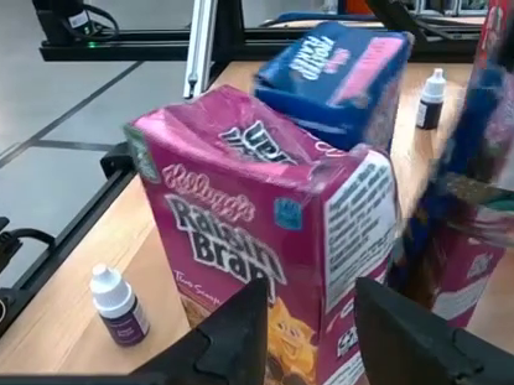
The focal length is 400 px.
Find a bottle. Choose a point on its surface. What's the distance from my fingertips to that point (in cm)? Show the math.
Where the fingertips would meet: at (309, 293), depth ≈ 10.9 cm
Bottle: at (115, 301), depth ≈ 18.4 cm
Forward = object depth − fingertip depth = 18.4 − 10.9 = 7.5 cm
Right of the fingertips ≈ -8.1 cm
Down from the fingertips ≈ 1.7 cm
Straight-line distance = √(forward² + right² + down²) = √(7.5² + (-8.1)² + 1.7²) = 11.2 cm
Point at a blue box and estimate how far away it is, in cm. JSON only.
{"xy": [331, 81], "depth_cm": 13.8}
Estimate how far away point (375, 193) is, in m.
0.104
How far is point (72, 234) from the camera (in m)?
0.276
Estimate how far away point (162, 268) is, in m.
0.244
